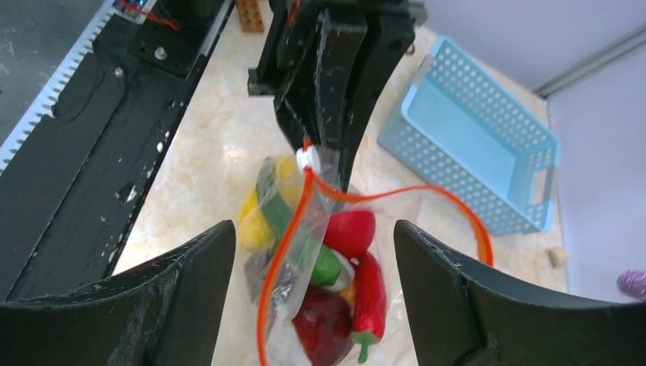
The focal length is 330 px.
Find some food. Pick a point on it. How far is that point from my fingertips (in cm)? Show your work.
Where the fingertips would meet: pixel (314, 230), depth ≈ 14.9 cm
Food: pixel (369, 322), depth ≈ 26.6 cm
Ahead = object depth − fingertip depth = 26.6 − 14.9 = 11.7 cm
Right of the fingertips ≈ 4.1 cm
Down from the fingertips ≈ 9.0 cm
Distance = √(ahead² + right² + down²) = √(11.7² + 4.1² + 9.0²) = 15.3 cm
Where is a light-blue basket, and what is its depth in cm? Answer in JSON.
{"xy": [463, 133], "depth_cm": 60.6}
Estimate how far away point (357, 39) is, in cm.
15.8
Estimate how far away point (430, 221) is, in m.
0.51
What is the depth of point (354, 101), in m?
0.19
